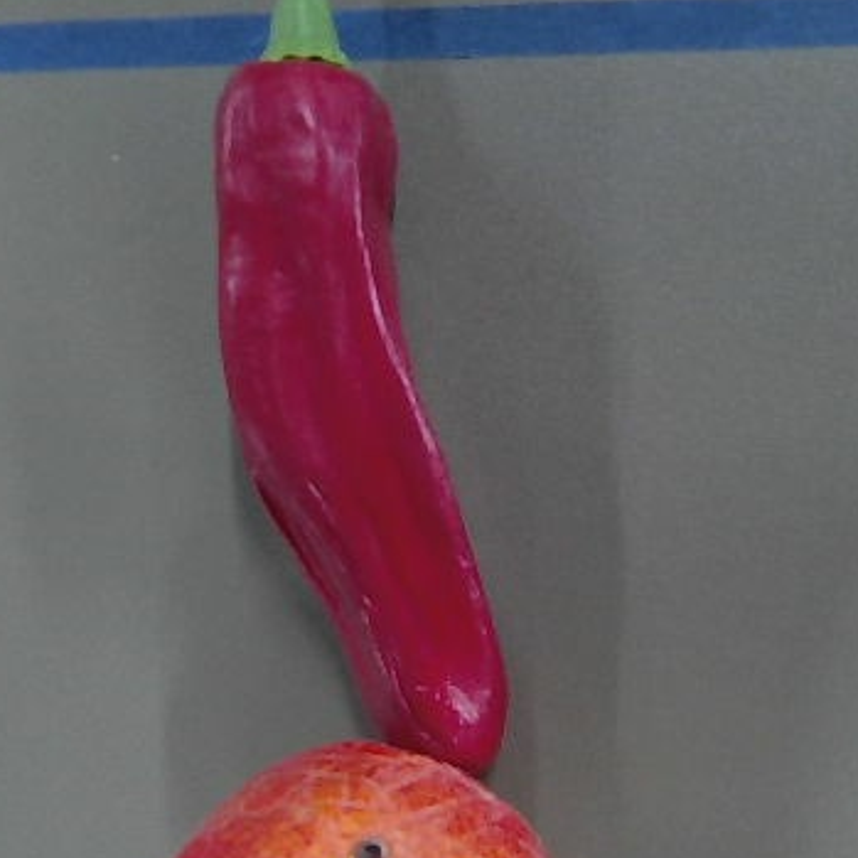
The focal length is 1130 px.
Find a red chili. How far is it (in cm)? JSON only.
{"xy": [345, 463], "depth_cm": 20.3}
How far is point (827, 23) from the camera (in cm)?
21.7
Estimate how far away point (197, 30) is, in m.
0.235
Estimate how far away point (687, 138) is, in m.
0.223
